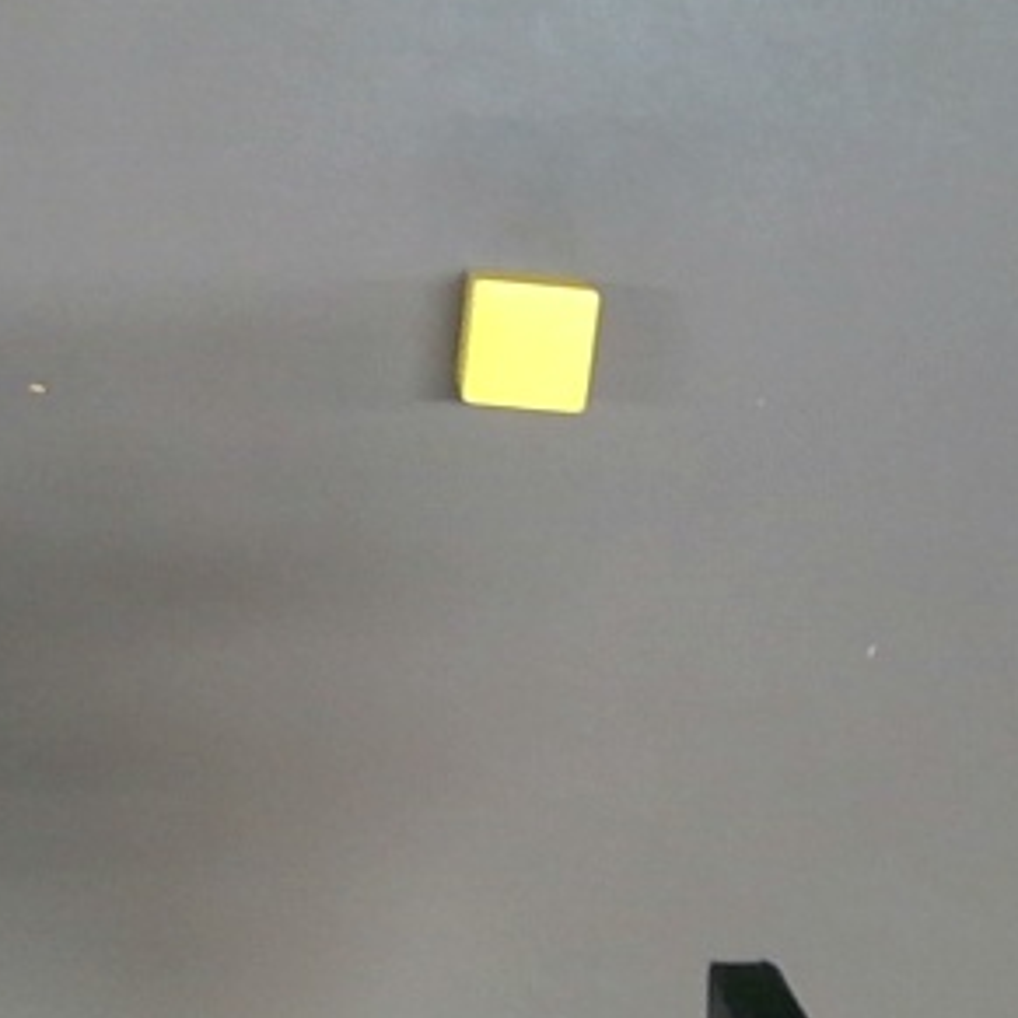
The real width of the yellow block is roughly 0.051 m.
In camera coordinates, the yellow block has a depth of 0.537 m.
